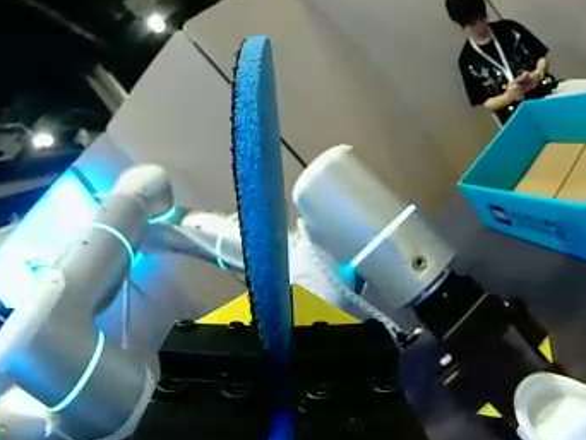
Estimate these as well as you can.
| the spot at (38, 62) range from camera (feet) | 13 |
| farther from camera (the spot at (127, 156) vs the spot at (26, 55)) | spot at (26, 55) |
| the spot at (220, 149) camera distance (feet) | 6 |
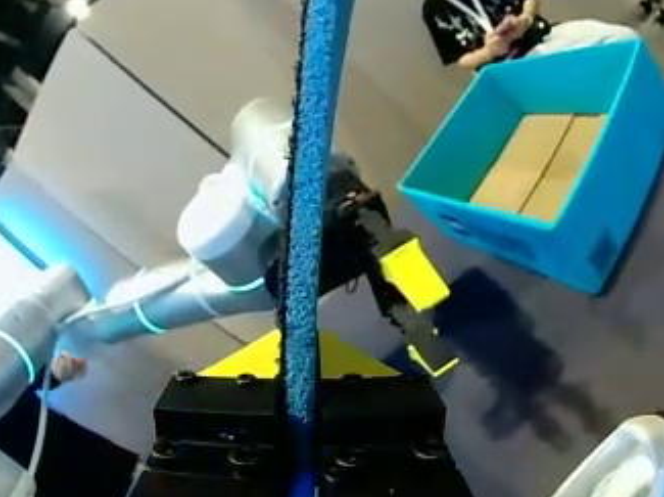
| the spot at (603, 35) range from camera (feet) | 4 |
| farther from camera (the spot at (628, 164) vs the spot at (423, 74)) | spot at (423, 74) |
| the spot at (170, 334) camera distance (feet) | 7 |
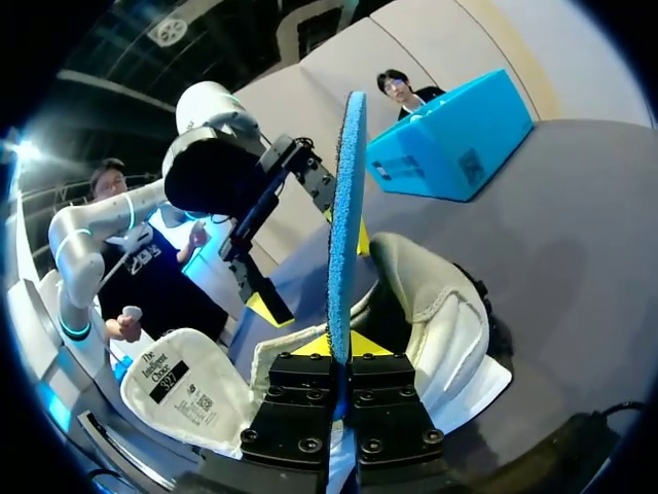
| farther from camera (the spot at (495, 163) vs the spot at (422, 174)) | spot at (422, 174) |
